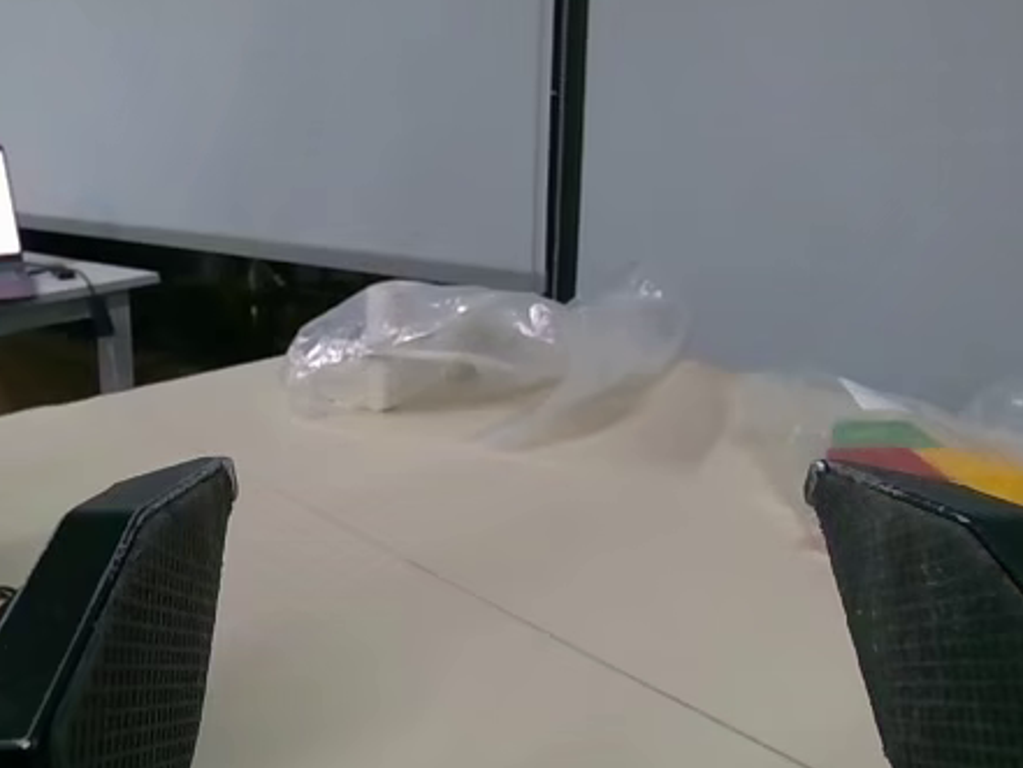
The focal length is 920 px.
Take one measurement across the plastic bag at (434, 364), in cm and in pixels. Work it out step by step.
True size ≈ 27.6 cm
Endpoints: (286, 367), (671, 360)
Size in the image = √((671 − 286)² + (367 − 360)²) = 385 px
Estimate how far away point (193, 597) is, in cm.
8.6
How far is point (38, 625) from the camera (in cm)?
6.5
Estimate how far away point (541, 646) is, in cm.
33.7
